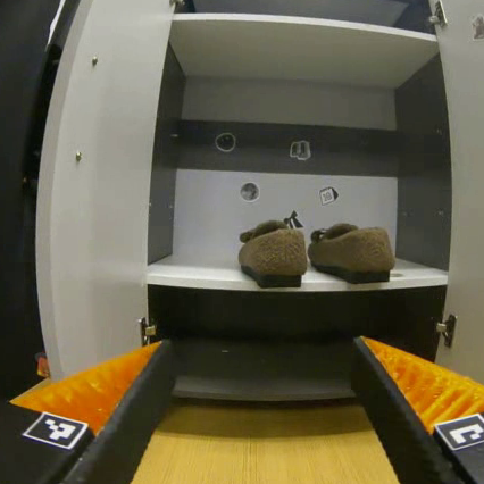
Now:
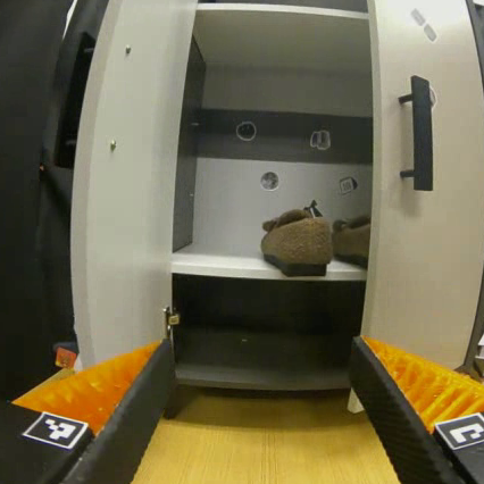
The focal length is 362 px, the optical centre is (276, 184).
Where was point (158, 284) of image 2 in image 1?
[134, 295]
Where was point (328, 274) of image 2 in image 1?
[304, 285]
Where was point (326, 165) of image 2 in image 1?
[307, 175]
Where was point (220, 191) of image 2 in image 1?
[199, 202]
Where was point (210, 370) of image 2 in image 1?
[190, 381]
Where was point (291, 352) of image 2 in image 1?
[270, 364]
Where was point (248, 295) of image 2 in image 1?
[225, 307]
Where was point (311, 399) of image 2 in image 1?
[291, 409]
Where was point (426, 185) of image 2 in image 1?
moved
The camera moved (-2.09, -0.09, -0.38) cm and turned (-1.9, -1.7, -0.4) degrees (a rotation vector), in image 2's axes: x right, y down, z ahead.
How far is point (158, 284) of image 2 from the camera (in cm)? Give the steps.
Match in image 1: (134, 295)
Lens distortion: too large to triangulate
Depth ≈ 41.6 cm
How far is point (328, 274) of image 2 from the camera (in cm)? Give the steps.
Match in image 1: (304, 285)
Lens distortion: too large to triangulate
Depth ≈ 45.9 cm
